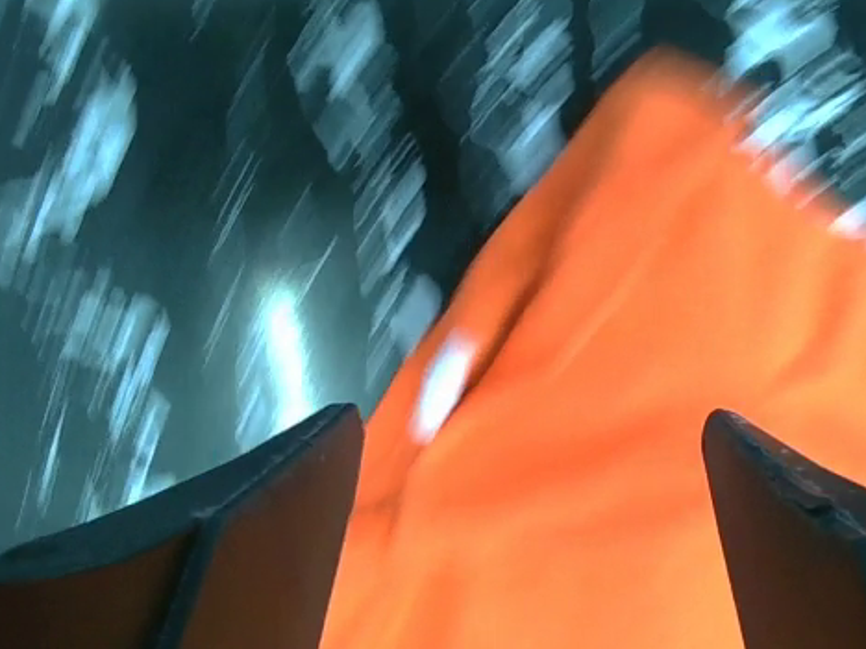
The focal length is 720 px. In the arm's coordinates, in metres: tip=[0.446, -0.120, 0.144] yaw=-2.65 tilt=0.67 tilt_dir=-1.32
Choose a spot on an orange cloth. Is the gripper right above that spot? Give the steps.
Orange cloth: at (531, 614)
Going straight down, the gripper lands at: (473, 313)
Error right in the picture: about 0.023 m
Error up in the picture: about -0.130 m
Picture right, in the arm's axes = (cos(yaw), sin(yaw)) = (cos(-2.65), sin(-2.65)) = (-0.882, -0.472)
Picture up, in the arm's axes = (-sin(yaw), cos(yaw)) = (0.472, -0.882)
Move = error right * picture right + error up * picture up = 0.023 * (-0.882, -0.472) + (-0.130) * (0.472, -0.882) = (-0.082, 0.104) m
Target = tip + move = (0.446, -0.120) + (-0.082, 0.104) = (0.364, -0.016) m
Length of the move = sqrt((-0.082)^2 + 0.104^2) = 0.132 m
Lined up (within 0.02 m)? 0.132 >= 0.02, so no
